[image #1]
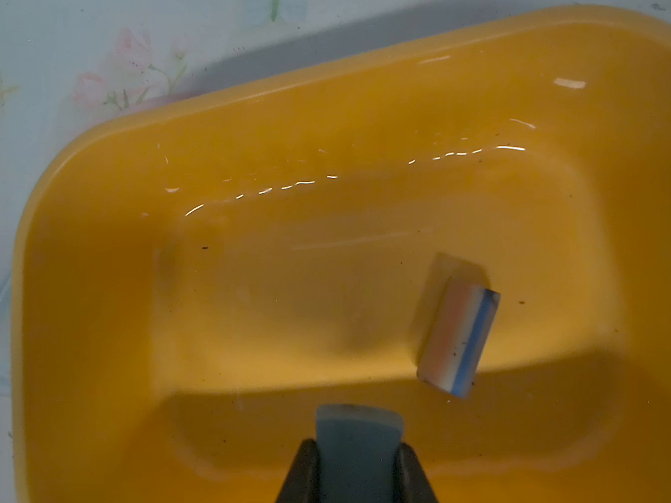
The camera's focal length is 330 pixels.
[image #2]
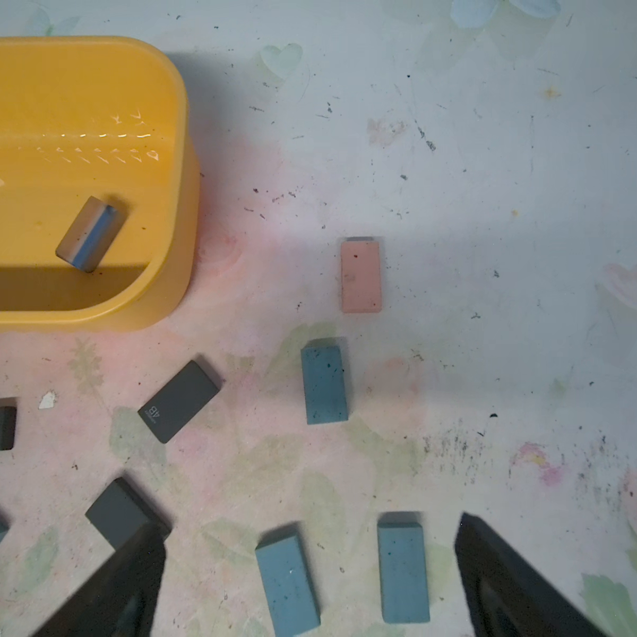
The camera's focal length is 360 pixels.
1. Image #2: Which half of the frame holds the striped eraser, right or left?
Left
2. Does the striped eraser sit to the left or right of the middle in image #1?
Right
